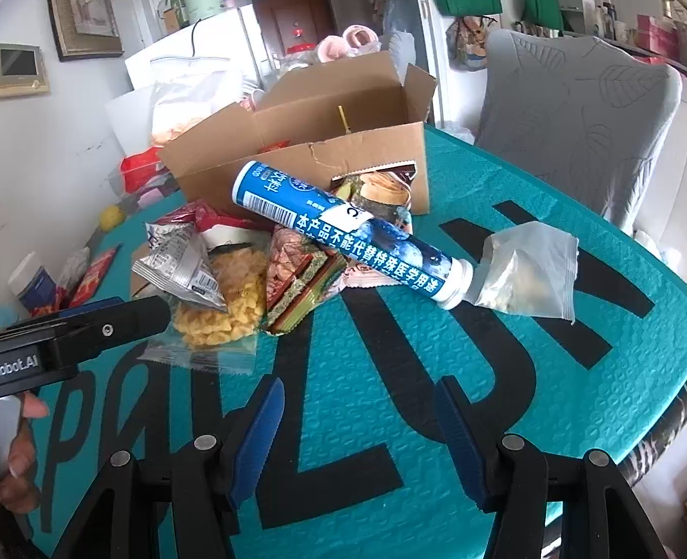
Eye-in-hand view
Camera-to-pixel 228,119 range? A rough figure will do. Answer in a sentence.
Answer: The depth is 38 centimetres.
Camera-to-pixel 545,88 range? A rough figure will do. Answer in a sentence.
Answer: The depth is 40 centimetres.
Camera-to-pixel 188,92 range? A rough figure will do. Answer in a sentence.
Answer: The depth is 53 centimetres.
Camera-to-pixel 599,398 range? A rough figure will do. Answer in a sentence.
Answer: The depth is 11 centimetres.
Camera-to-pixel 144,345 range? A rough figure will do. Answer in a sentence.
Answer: The depth is 23 centimetres.
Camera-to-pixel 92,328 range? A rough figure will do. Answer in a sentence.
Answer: The depth is 9 centimetres.
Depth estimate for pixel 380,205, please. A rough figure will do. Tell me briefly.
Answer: About 23 centimetres from the camera.
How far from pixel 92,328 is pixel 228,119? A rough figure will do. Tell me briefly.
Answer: Looks like 38 centimetres.
